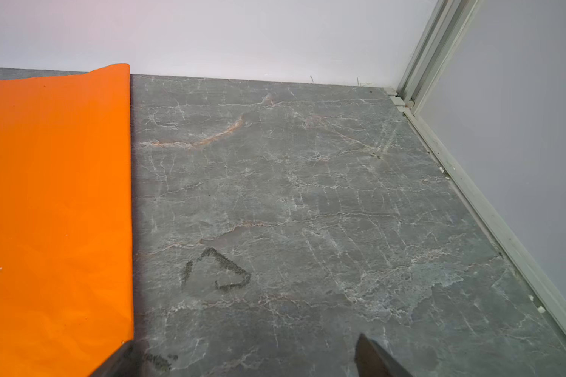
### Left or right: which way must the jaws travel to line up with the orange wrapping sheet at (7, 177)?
left

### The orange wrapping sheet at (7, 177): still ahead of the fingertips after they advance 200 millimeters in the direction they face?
no

